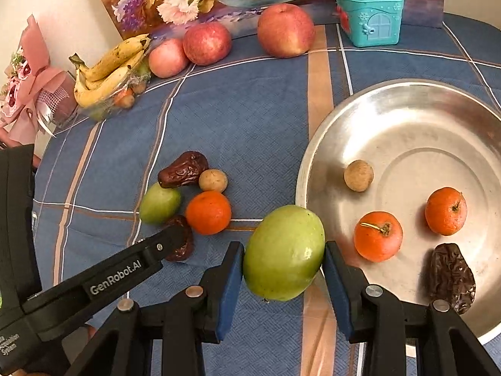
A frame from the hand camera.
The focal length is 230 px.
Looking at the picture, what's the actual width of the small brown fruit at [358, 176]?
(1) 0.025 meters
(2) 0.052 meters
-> 1
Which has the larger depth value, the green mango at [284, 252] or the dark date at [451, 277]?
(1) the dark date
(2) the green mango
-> 1
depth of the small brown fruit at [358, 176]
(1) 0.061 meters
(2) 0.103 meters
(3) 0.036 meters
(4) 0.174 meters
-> 4
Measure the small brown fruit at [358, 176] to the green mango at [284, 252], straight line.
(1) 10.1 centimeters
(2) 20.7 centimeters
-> 1
